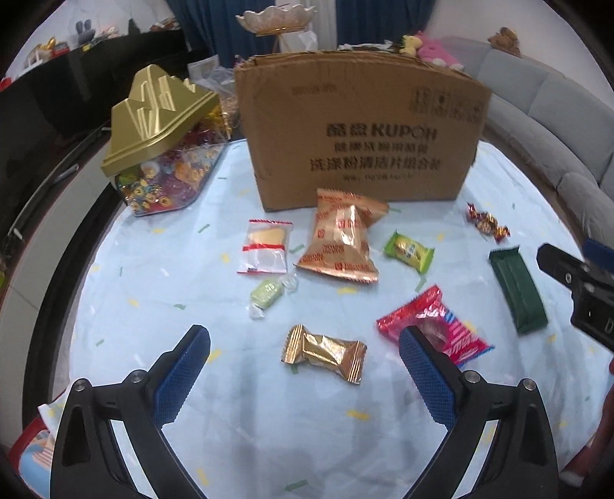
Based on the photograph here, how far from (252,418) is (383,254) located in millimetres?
169

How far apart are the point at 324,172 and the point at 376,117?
0.232 feet

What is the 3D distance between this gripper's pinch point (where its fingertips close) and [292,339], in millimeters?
33

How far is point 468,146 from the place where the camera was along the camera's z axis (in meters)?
0.175

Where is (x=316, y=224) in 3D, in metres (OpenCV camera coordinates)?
(0.010, -0.029, 0.190)

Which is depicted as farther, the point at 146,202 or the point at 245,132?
the point at 146,202

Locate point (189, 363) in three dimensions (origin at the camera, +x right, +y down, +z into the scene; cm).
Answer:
(-4.8, 4.3, 8.4)

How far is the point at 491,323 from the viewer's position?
0.492 ft

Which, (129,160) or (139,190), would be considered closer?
(129,160)

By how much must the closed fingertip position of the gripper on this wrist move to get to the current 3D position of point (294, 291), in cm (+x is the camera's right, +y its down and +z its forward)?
(-0.7, -1.0, 5.7)

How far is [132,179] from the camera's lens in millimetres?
222

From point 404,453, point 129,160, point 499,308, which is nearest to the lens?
point 404,453

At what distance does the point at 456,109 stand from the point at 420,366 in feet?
0.682

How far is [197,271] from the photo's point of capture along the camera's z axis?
0.207 m

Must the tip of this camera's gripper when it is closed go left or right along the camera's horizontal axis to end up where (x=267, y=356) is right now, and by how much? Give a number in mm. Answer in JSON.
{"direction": "left", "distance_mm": 26}

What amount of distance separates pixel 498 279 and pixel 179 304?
30.1 cm

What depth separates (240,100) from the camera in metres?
0.145

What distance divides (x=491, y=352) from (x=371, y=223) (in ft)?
0.497

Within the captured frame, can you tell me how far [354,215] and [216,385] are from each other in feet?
0.538

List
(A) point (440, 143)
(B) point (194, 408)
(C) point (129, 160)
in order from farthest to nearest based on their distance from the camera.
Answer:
1. (C) point (129, 160)
2. (A) point (440, 143)
3. (B) point (194, 408)

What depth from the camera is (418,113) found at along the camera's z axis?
0.507 feet

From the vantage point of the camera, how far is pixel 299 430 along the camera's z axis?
124mm

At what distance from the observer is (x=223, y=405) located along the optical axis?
0.136 meters

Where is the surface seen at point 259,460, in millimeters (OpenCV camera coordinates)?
(-30, 131, 111)

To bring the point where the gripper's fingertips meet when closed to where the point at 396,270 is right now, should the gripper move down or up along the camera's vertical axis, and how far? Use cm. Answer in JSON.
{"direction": "up", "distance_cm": 2.7}

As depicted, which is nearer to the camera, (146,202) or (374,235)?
(374,235)

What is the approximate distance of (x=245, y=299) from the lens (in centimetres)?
18.6
